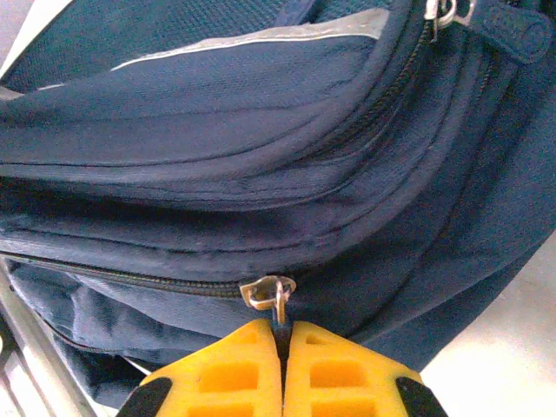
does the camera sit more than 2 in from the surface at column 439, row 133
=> Yes.
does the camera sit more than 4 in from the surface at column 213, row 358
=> No.
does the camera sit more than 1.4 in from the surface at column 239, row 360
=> Yes.
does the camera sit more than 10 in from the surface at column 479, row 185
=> No.
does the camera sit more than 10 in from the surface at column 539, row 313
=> No.
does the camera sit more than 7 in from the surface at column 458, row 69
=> No.
